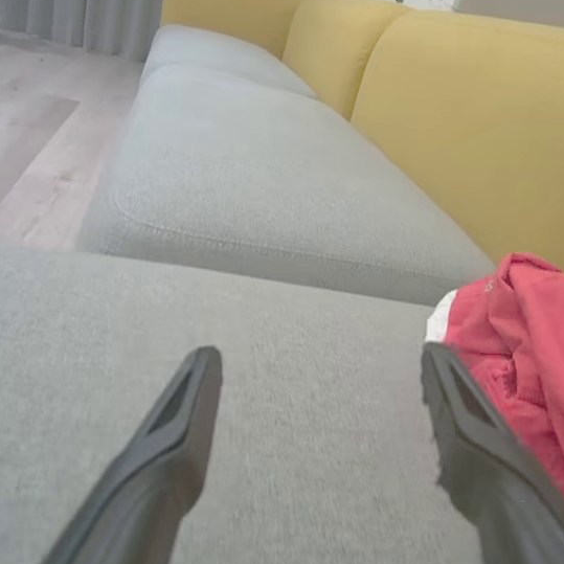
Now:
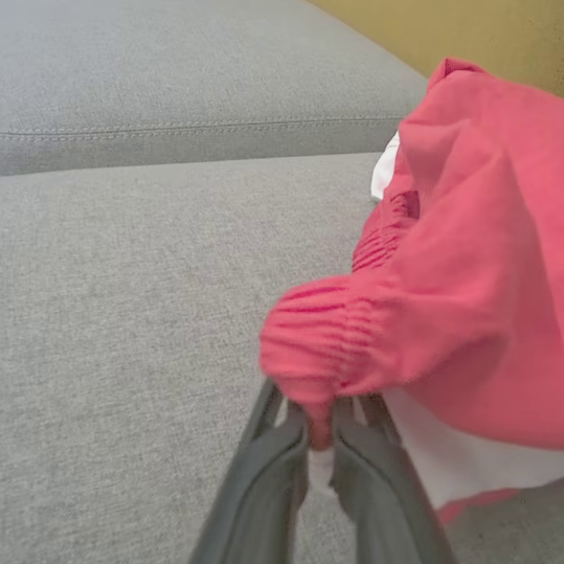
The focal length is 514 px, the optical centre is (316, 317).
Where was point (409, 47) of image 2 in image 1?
[474, 222]
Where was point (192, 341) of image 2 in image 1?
[263, 415]
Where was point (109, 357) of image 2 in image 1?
hidden
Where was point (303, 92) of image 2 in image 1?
[377, 243]
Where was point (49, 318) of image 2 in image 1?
[170, 374]
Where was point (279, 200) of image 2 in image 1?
[342, 329]
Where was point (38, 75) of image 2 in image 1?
[177, 186]
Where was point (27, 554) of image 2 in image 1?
hidden
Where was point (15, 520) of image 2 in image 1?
hidden
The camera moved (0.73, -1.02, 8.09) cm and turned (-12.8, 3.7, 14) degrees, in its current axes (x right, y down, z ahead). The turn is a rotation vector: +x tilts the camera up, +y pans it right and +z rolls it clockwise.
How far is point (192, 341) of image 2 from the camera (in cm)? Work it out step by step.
Match in image 1: (263, 415)
Lens distortion: small
With the camera's turn undone = (263, 415) rotated by (12.8, -3.7, -14) degrees = (242, 314)
Shift in x = 242 - 192 = 50 px
Pixels from centre = 242 - 316 = -74 px
Depth = (focal length * move right - pixels from centre * move ahead) / shift = (514 * 0.73 - (-74) * 8.09) / 50 = (375.22 - (-598.66)) / 50 = 973.88 / 50 = 19.5 cm
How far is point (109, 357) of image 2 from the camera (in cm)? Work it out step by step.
Match in image 1: hidden, so can't triangulate
Depth ≈ 18.5 cm
